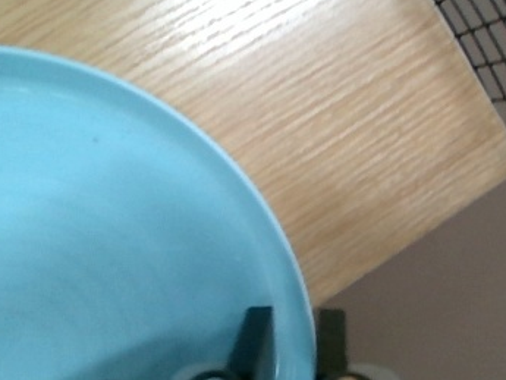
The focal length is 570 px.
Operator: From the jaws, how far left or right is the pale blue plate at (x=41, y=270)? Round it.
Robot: left: 7 cm
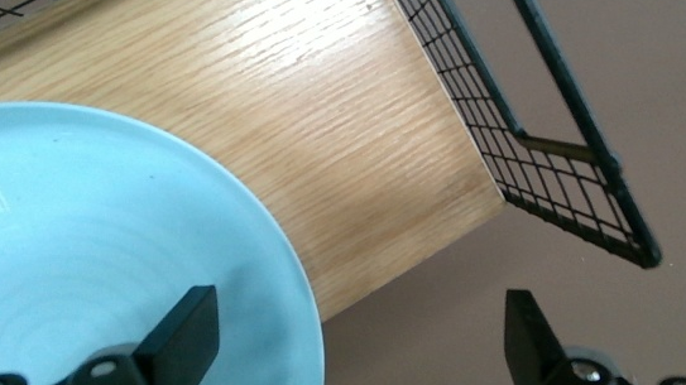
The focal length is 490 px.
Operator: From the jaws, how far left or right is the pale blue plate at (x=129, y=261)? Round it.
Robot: left: 9 cm
